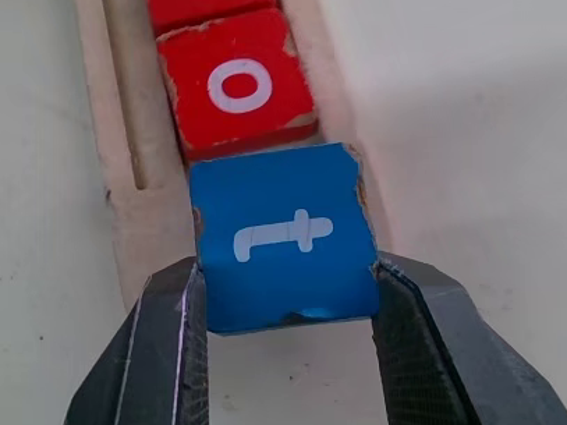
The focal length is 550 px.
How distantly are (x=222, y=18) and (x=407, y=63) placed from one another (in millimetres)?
46

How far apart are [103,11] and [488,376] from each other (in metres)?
0.127

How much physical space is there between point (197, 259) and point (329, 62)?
0.066m

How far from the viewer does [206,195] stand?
99mm

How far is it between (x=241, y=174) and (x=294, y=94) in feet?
0.109

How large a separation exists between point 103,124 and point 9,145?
26mm

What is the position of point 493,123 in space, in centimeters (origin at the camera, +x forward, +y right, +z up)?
(13.4, 4.9, 2.1)

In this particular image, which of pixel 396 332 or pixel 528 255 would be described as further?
pixel 528 255

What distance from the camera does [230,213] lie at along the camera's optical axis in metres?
0.098

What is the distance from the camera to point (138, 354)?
0.066 m

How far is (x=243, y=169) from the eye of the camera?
10.2 centimetres

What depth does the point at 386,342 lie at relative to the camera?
89mm

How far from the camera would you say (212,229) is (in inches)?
3.79

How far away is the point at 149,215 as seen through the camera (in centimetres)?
12.1

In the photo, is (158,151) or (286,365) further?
(158,151)

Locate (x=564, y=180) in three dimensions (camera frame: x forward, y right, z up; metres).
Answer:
(0.129, 0.063, 0.007)

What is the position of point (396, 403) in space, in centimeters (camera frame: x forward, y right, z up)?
(8.4, 1.7, -2.9)

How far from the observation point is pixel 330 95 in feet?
0.440

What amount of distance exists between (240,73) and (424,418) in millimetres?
86

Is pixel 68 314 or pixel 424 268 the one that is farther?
pixel 68 314

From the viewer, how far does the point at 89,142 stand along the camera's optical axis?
13.2cm
